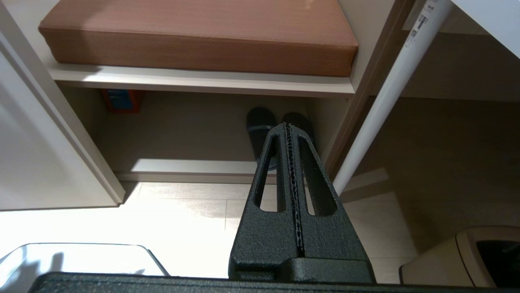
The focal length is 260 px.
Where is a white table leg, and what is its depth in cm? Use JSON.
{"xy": [383, 106], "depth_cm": 52.7}
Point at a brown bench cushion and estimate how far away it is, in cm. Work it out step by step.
Pixel: (258, 36)
Opposite edges: (44, 38), (354, 38)
Apparent size = 354 - 44 = 310 px
True size ≈ 66.1 cm
Distance = focal length · true size / apparent size = 260 · 66.1 / 310 = 55.4 cm
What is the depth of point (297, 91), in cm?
59.3
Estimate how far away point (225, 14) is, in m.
0.59
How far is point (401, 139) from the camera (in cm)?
106.1
